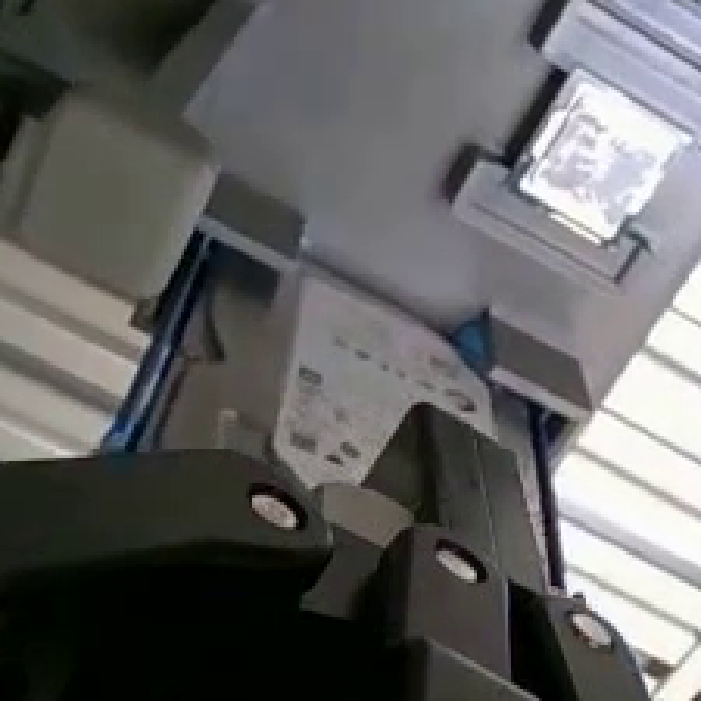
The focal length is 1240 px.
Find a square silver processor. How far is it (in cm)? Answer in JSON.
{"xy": [602, 151], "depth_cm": 32.9}
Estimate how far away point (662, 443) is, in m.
0.397
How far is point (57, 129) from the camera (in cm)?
20.5
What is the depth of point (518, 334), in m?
0.362
